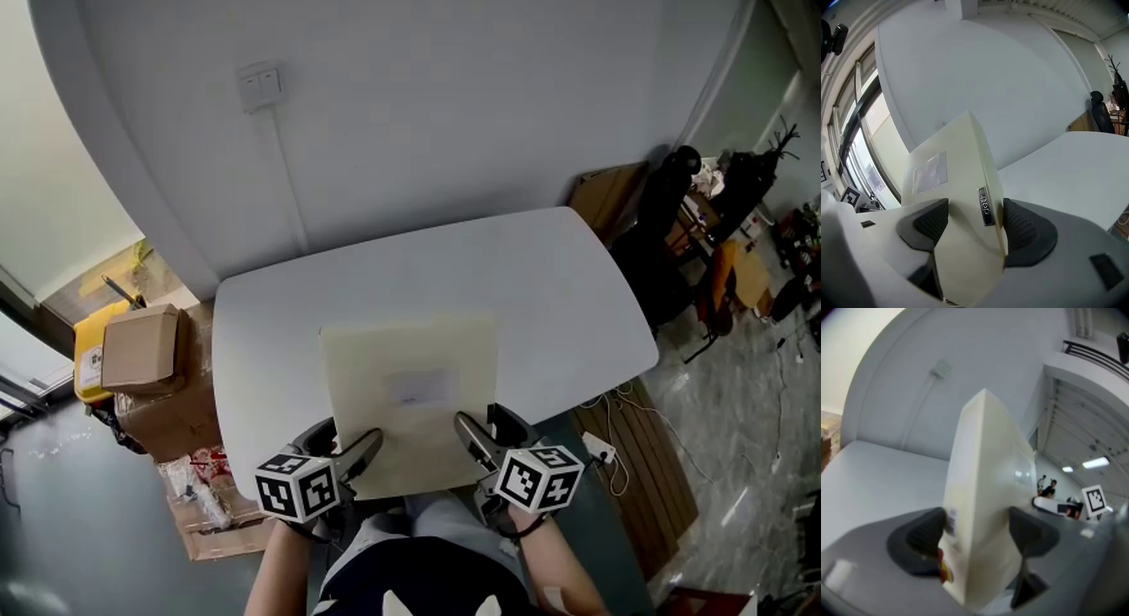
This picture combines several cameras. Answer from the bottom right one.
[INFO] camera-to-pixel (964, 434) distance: 9.8 centimetres
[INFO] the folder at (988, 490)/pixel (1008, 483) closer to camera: the folder at (988, 490)
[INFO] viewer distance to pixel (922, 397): 38.7 centimetres
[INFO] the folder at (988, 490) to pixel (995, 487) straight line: 0.9 centimetres
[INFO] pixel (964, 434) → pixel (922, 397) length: 49.9 centimetres
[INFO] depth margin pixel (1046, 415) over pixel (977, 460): 161.5 centimetres
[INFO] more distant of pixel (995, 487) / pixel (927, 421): pixel (927, 421)
